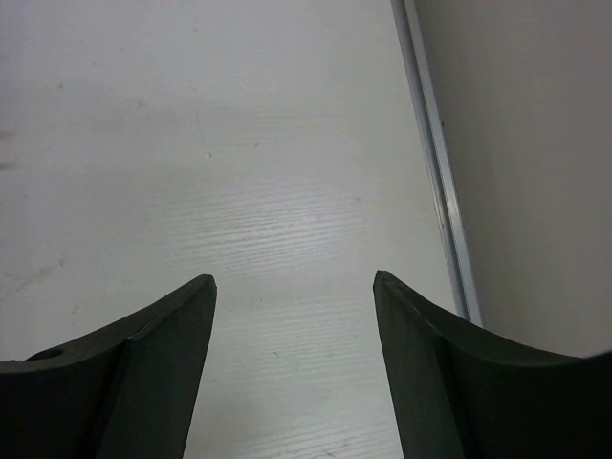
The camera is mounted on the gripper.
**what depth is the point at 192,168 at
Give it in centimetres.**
approx. 28.8 cm

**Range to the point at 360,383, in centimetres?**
approx. 27.4 cm

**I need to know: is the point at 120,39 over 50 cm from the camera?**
no

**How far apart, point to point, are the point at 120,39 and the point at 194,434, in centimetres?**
approx. 30.5 cm

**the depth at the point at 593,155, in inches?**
approx. 9.7 in

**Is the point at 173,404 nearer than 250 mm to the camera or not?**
yes

